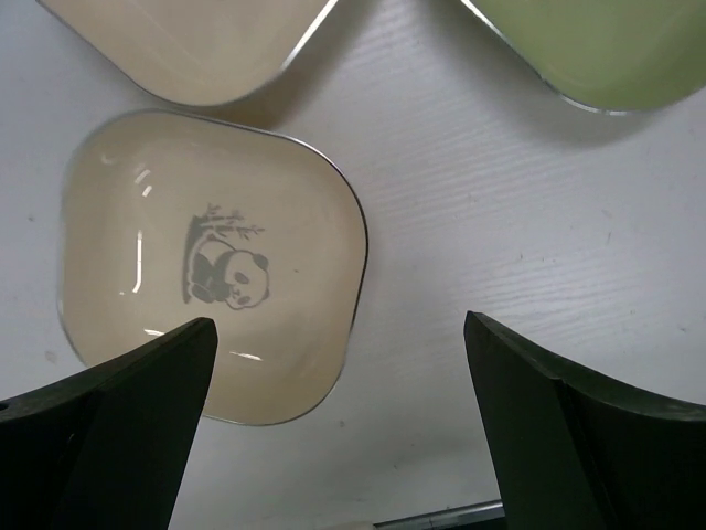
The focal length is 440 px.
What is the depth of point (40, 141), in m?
0.229
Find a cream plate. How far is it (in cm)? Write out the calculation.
Pixel: (196, 218)
Endpoints: (65, 236), (357, 300)
Span in the image = √((357 − 65)² + (300 − 236)²) = 299 px
Real span ≈ 16.5 cm
Depth = focal length × real span / span in the image = 440 × 16.5 / 299 = 24.3 cm
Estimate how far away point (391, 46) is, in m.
0.206
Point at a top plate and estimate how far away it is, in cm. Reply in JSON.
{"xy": [206, 52], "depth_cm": 21.2}
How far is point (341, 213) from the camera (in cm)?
22.6
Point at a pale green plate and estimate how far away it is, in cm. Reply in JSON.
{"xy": [613, 55], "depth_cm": 19.7}
